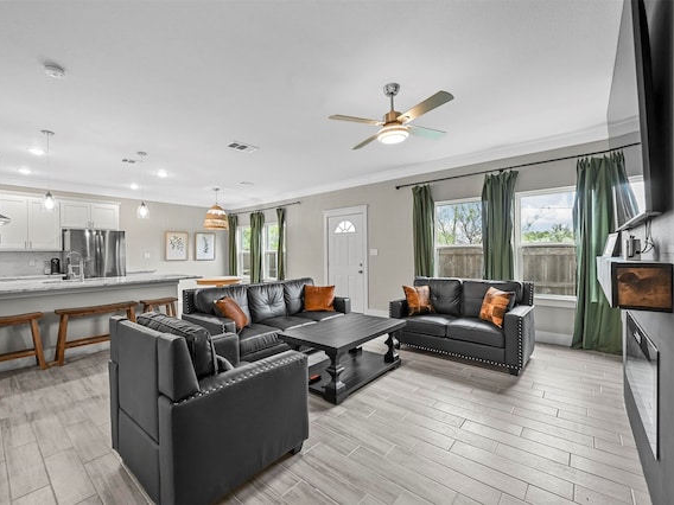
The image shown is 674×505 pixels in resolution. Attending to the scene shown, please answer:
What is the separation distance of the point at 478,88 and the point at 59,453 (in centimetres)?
419

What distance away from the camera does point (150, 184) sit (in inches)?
248

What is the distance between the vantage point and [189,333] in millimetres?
1640

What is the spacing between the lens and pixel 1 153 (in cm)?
420

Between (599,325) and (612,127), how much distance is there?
2843mm

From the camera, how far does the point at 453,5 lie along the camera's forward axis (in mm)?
1980

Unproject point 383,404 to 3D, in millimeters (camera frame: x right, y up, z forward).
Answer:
(377, -1252, 2714)

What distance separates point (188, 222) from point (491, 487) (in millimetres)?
8088

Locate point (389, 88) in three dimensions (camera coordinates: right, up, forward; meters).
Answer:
(0.45, 1.41, 2.84)

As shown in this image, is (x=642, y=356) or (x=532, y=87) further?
(x=532, y=87)

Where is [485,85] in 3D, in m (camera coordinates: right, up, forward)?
(1.29, 1.46, 2.93)

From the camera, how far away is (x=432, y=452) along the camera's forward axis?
6.89ft

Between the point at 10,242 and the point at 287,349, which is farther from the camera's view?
the point at 10,242

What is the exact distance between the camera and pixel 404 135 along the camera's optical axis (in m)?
2.75

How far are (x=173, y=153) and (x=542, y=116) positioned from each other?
460 centimetres

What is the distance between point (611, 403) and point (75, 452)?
13.1ft

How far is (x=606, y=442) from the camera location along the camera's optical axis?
2238mm

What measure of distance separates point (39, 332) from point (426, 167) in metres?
5.67

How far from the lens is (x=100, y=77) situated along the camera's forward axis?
252 centimetres

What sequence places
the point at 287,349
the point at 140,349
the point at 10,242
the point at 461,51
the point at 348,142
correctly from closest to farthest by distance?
the point at 140,349 → the point at 461,51 → the point at 287,349 → the point at 348,142 → the point at 10,242

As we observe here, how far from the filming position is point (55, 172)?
5.25 metres

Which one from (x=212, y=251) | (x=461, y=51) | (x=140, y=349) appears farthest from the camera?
(x=212, y=251)

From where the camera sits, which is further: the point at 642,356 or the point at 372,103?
the point at 372,103
